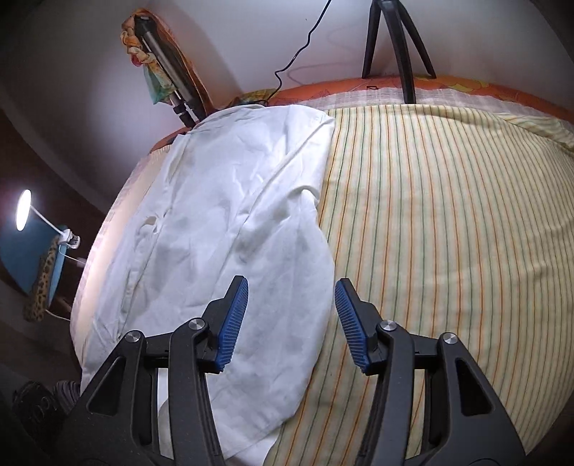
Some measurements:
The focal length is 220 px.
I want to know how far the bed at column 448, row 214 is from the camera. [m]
0.130 meters

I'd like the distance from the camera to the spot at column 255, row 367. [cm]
12.3 centimeters

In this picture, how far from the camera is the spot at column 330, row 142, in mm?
205 millimeters

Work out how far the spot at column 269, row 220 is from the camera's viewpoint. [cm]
17.2 centimeters

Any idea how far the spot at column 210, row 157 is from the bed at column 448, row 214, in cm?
29.7 centimeters

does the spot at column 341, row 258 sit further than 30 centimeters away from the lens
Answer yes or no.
No

